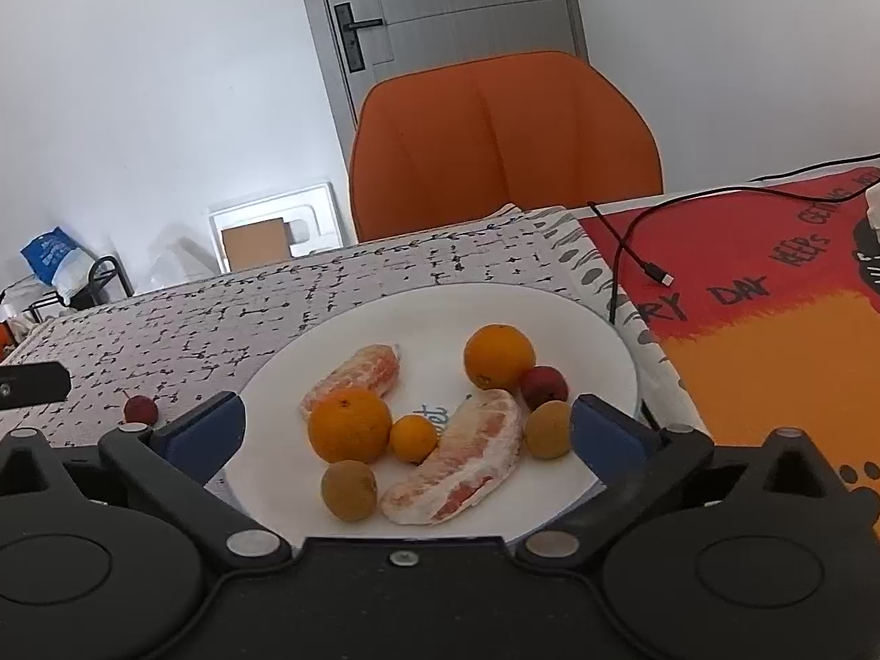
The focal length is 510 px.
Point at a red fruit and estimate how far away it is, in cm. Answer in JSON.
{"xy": [539, 386], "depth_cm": 24.2}
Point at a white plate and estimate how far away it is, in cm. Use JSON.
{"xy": [274, 475], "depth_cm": 22.5}
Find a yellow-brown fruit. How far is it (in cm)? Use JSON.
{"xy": [349, 491], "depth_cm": 20.6}
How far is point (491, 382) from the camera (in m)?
0.257
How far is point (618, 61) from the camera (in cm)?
131.8
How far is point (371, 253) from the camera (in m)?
0.507
